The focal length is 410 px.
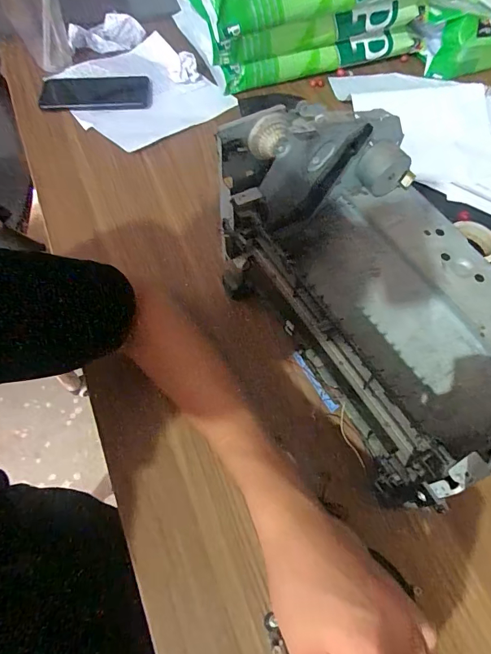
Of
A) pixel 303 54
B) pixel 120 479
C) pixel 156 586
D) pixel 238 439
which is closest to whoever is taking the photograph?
pixel 238 439

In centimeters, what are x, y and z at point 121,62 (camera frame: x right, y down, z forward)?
(-20.1, -43.2, 66.4)

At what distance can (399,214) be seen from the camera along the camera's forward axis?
413 mm

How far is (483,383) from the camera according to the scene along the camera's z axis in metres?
0.35

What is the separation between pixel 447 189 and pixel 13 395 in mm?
1115

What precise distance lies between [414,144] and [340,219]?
0.28 metres

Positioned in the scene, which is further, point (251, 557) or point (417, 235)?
point (417, 235)

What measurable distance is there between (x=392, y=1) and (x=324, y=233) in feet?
1.38

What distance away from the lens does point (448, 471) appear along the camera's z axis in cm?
24.8

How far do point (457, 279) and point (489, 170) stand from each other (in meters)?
0.30

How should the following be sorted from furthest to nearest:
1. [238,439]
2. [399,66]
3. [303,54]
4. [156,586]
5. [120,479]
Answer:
[399,66] > [303,54] > [120,479] > [156,586] > [238,439]

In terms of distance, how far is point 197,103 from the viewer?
0.61 meters

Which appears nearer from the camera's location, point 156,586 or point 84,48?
point 156,586

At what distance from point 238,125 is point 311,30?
393 millimetres

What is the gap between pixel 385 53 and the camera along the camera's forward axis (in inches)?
25.62

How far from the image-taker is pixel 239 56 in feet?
1.90

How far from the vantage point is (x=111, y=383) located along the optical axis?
41.6cm

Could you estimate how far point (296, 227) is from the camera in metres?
0.42

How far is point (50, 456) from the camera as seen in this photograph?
3.594ft

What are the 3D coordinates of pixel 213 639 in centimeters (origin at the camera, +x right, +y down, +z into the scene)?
(-2.4, 24.9, 33.3)

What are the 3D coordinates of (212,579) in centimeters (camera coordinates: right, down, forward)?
(-2.7, 21.3, 35.2)

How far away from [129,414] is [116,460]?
0.04m

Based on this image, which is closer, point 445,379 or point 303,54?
point 445,379
